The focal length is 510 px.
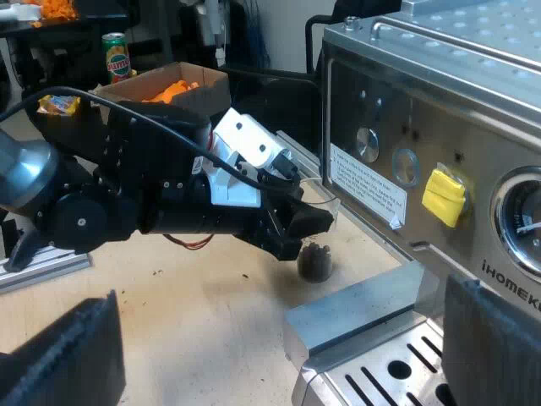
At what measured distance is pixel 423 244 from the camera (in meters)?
0.262

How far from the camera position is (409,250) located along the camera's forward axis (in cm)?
27.3

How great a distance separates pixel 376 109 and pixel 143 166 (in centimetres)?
19.8

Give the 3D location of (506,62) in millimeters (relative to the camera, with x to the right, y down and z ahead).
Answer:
(99, -65, 225)

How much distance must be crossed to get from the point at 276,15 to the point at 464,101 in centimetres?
216.8

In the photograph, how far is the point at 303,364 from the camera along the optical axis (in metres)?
0.433

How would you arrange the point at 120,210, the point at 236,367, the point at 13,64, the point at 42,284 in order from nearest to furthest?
the point at 120,210, the point at 236,367, the point at 42,284, the point at 13,64

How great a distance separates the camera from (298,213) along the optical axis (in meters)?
0.481

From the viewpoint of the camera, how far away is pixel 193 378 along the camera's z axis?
48.9cm

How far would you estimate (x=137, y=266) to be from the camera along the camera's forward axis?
0.634 metres

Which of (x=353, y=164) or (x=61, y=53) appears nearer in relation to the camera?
(x=353, y=164)

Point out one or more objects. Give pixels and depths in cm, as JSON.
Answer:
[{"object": "drip tray", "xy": [380, 372], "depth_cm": 41.6}, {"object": "espresso machine", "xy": [406, 127], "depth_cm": 24.7}]

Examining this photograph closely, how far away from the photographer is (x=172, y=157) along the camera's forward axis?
0.395m

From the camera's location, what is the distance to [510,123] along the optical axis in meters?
0.197

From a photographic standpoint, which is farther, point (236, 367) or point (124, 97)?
point (124, 97)

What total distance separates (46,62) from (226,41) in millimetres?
1074

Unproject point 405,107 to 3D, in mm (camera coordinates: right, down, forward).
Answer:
(60, -49, 244)

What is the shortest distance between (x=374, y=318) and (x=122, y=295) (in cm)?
29.1
